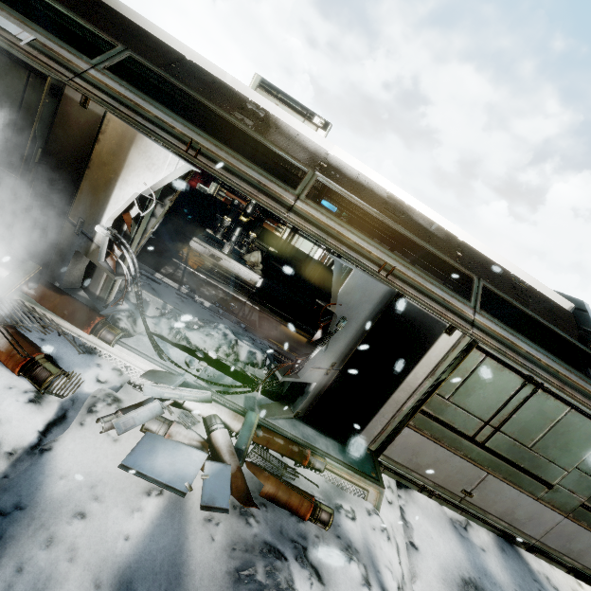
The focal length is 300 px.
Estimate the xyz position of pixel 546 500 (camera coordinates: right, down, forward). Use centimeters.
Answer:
(457, 374, 553)

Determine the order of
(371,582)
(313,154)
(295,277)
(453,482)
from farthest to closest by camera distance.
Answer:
(295,277)
(313,154)
(453,482)
(371,582)

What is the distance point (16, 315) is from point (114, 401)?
6.03ft

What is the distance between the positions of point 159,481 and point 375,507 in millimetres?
3358

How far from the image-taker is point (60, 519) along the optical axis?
2710 millimetres

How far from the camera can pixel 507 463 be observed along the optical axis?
536 cm

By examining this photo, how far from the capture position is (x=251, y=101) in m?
6.62

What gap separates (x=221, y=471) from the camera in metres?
3.58

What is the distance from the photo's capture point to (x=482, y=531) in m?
5.68

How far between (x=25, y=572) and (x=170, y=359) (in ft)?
8.57

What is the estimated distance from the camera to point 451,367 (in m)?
5.03

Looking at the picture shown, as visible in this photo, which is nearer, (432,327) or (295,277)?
(432,327)

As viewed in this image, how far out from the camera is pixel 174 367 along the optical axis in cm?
461

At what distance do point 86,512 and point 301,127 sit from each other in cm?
740

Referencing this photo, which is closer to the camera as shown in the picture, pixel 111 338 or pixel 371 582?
pixel 371 582

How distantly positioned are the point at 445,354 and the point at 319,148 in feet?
16.2

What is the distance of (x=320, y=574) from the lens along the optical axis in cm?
317

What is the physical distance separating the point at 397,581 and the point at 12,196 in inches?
298

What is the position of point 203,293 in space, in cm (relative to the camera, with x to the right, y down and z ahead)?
(-260, -7, 851)

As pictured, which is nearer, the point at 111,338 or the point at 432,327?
the point at 111,338

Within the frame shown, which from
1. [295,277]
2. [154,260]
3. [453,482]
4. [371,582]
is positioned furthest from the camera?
[295,277]

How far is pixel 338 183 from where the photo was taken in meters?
6.29

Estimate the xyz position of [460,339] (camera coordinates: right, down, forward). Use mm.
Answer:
(2679, 712, 4921)
